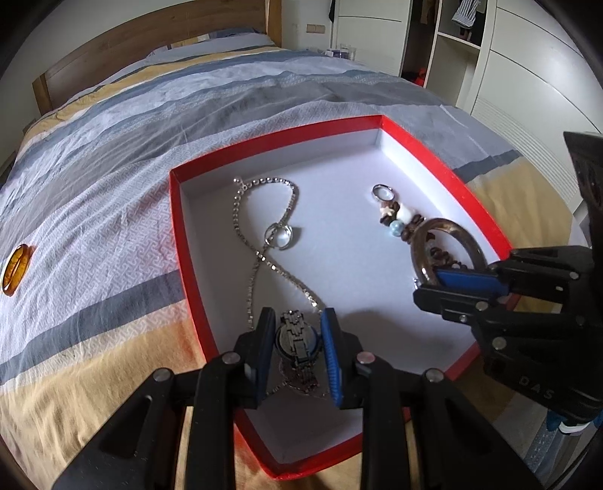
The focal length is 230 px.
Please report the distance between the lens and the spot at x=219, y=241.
Somewhere near 15.4 centimetres.
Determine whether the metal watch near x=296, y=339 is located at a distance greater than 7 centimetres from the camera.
yes
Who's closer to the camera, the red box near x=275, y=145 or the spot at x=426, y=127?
That would be the red box near x=275, y=145.
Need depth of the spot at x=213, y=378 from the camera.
Approximately 6.5 centimetres.
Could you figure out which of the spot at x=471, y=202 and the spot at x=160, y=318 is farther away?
The spot at x=471, y=202 is deeper.
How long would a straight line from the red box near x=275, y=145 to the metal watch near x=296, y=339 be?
Best guess: 15.1 centimetres.
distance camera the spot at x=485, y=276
Maybe 10.4 centimetres.
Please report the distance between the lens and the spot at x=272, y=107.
Looks like 28.3 centimetres.
